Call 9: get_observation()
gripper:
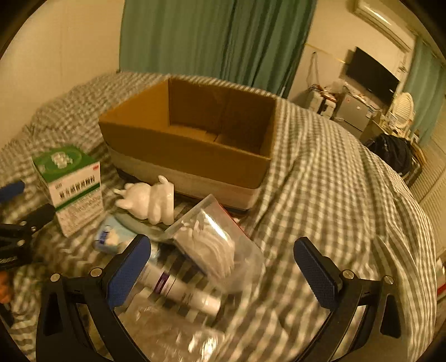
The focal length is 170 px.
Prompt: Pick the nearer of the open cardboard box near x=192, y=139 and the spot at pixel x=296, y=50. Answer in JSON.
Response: {"answer": "open cardboard box near x=192, y=139"}

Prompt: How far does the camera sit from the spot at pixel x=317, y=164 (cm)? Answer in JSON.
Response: {"answer_cm": 31.4}

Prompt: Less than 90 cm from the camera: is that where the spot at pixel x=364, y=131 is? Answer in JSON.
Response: {"answer": false}

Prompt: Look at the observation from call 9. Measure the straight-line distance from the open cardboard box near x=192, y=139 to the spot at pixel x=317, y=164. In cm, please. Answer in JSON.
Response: {"answer_cm": 27.5}

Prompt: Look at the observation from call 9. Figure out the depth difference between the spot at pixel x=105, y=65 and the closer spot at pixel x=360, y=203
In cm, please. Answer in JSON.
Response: {"answer_cm": 26.3}

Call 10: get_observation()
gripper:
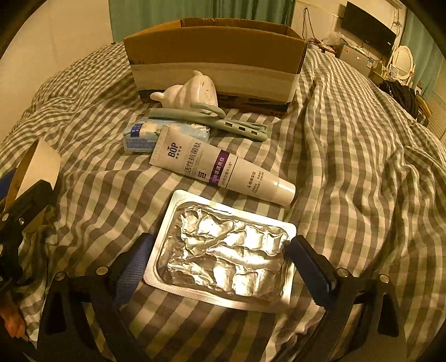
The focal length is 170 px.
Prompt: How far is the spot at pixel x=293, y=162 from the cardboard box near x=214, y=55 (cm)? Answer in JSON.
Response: {"answer_cm": 14.2}

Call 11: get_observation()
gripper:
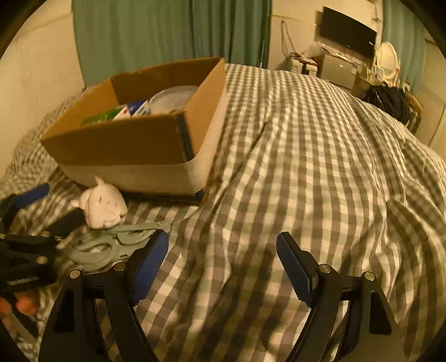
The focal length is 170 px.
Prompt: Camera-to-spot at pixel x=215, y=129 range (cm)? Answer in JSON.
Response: {"answer_cm": 18.4}

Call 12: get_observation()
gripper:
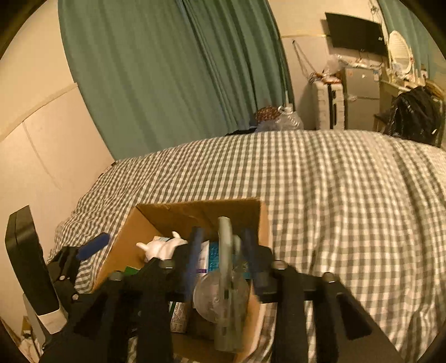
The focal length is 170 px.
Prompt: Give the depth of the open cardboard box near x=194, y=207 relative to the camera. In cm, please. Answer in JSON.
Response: {"answer_cm": 23.7}

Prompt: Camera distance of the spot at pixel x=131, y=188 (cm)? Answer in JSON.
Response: {"answer_cm": 52.4}

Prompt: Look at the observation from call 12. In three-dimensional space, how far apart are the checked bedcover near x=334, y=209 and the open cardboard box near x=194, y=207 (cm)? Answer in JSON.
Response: {"answer_cm": 22.2}

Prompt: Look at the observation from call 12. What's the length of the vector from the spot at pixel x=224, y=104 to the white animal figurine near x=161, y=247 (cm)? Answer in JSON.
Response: {"answer_cm": 210.0}

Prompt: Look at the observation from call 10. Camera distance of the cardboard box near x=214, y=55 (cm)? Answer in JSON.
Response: {"answer_cm": 14.5}

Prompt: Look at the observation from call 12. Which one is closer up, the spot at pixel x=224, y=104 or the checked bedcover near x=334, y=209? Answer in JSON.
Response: {"answer": "checked bedcover near x=334, y=209"}

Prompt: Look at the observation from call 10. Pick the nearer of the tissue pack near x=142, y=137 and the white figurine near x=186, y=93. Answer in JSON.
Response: {"answer": "tissue pack"}

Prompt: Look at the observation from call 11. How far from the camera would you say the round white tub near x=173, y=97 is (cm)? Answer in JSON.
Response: {"answer_cm": 16.0}

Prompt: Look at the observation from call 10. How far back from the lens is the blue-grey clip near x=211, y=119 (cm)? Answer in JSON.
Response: {"answer_cm": 15.1}

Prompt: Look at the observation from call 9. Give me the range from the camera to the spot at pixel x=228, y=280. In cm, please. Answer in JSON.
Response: {"answer_cm": 14.7}

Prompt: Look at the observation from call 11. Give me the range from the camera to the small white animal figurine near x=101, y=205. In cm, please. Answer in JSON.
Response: {"answer_cm": 13.9}

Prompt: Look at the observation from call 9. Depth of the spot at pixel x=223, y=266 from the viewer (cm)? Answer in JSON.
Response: {"answer_cm": 14.7}

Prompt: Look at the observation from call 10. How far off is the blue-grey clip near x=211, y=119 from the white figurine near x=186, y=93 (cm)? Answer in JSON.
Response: {"answer_cm": 4.1}

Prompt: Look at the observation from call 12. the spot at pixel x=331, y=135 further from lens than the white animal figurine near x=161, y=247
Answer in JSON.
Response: {"answer": true}

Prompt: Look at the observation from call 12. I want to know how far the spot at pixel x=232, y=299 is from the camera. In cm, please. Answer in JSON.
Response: {"answer_cm": 11.5}

